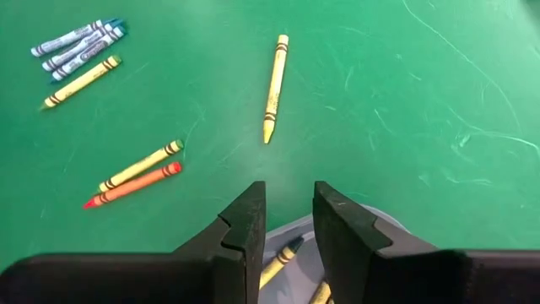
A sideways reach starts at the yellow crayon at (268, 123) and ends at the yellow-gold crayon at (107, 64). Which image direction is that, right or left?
left
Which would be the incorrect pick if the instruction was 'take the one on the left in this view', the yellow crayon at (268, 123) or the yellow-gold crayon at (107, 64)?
the yellow crayon
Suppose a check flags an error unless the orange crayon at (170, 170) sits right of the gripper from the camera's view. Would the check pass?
no
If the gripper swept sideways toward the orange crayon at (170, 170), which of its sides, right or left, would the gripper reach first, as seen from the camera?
right
